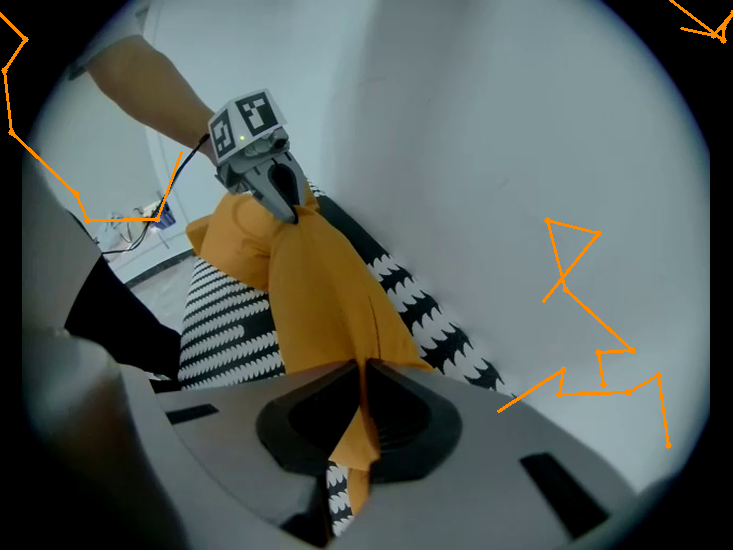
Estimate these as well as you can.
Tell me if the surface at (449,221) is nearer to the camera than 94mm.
no
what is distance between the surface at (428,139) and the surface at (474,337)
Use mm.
Roughly 274mm in a straight line.
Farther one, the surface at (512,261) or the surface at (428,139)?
The surface at (428,139), by depth.
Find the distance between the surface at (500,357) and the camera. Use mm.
Close to 164mm.
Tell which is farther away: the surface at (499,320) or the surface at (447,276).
The surface at (447,276) is the farther one.
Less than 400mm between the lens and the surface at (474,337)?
yes
